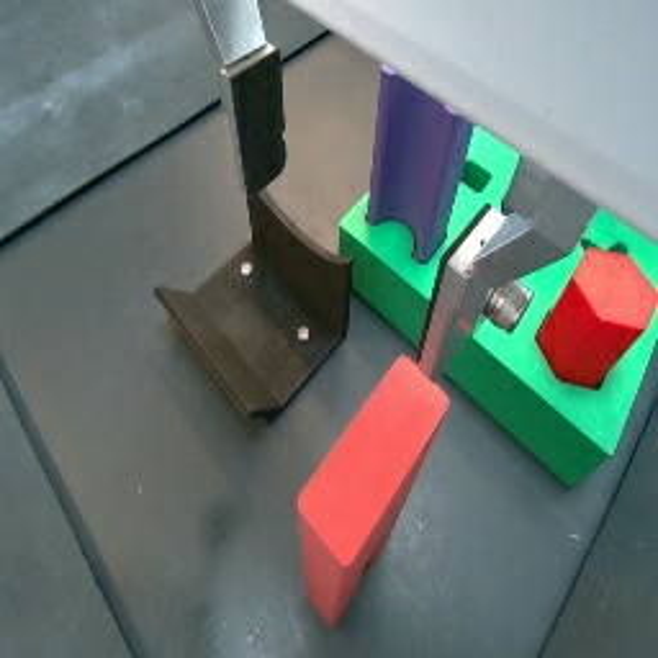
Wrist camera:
[request] In terms of distance from the camera, does the surface at <286, 101> exceed the surface at <289, 386>? (yes/no)
[reply] Yes
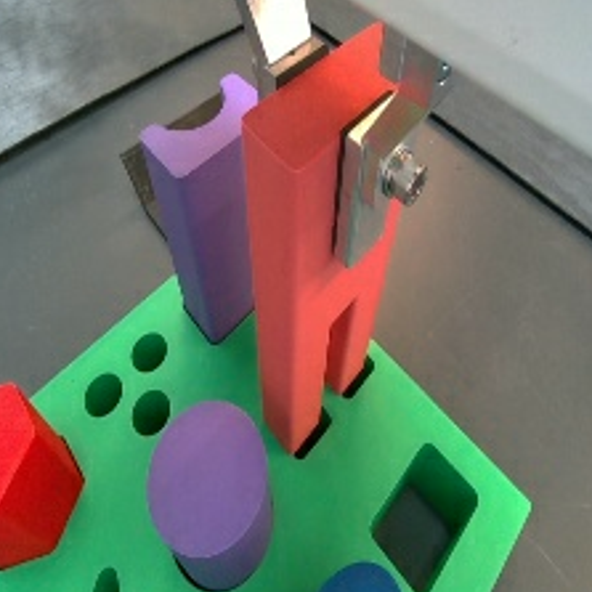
[request] In terms of distance from the camera, does the surface at <9, 240> exceed the surface at <128, 426>? (yes/no)
[reply] Yes
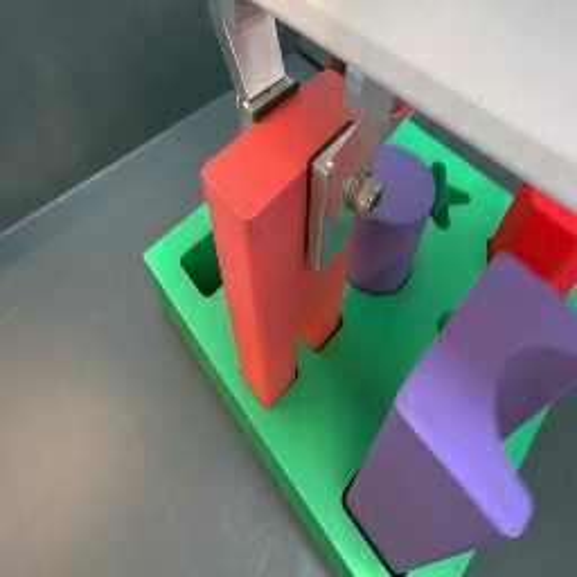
[request] In terms of distance from the camera, does the surface at <519, 282> exceed the surface at <373, 345>? (yes/no)
[reply] No
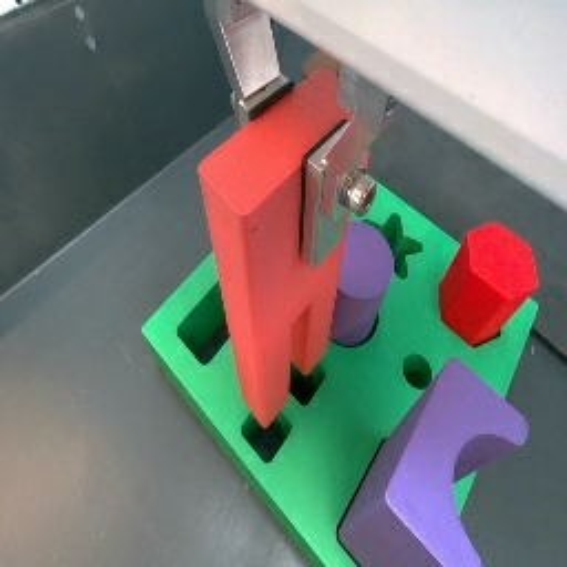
[request] In terms of distance from the camera, does the surface at <461, 379> exceed the surface at <54, 198>? (yes/no)
[reply] No
